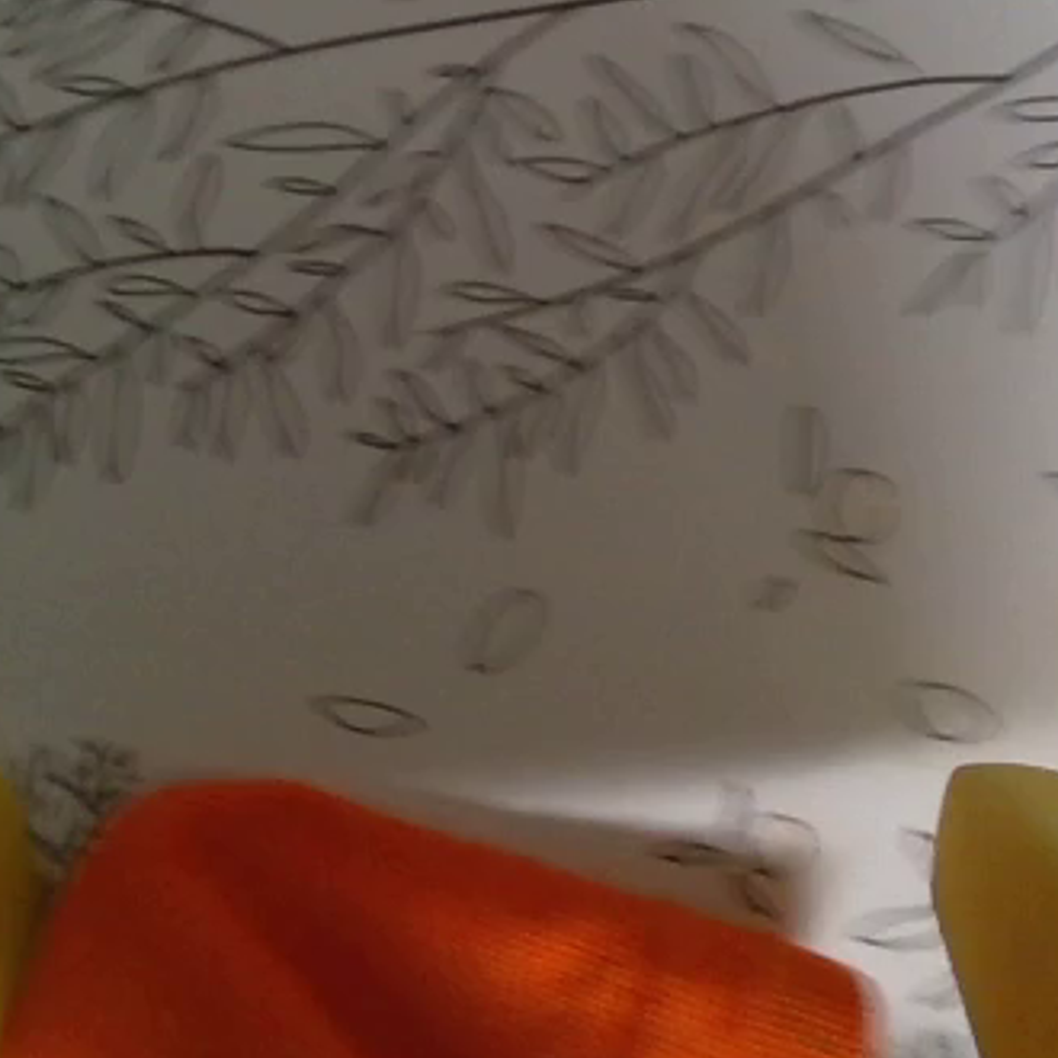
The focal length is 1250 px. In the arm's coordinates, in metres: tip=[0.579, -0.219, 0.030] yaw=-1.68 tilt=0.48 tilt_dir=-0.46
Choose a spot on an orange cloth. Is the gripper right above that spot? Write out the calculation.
Orange cloth: at (408, 976)
Where the gripper would land: (468, 816)
Offset right in the picture ≈ -0.005 m
Offset up in the picture ≈ -0.010 m
Picture right, in the arm's axes = (cos(yaw), sin(yaw)) = (cos(-1.68), sin(-1.68)) = (-0.109, -0.994)
Picture up, in the arm's axes = (-sin(yaw), cos(yaw)) = (0.994, -0.109)
Move = offset right * picture right + offset up * picture up = -0.005 * (-0.109, -0.994) + (-0.010) * (0.994, -0.109) = (-0.009, 0.006) m
Goal = tip + move = (0.579, -0.219) + (-0.009, 0.006) = (0.570, -0.213) m
Length of the move = sqrt((-0.009)^2 + 0.006^2) = 0.011 m
Lined up (within 0.02 m)? 0.011 < 0.02, so yes
